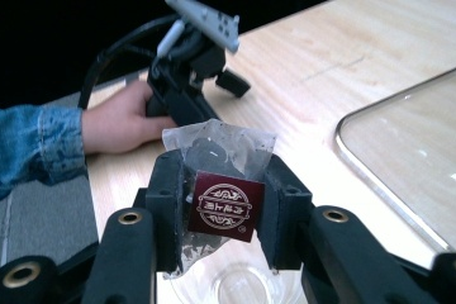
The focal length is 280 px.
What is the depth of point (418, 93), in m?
0.304
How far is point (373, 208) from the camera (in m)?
0.233
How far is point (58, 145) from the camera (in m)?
0.284
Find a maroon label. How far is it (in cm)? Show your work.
Position in the image: (228, 196)
Edges: (194, 200), (259, 213)
Apparent span = √((259 − 194)² + (213 − 200)²) = 66 px
Actual span ≈ 2.1 cm
Depth = focal length × actual span / apparent span = 280 × 2.1 / 66 = 8.9 cm
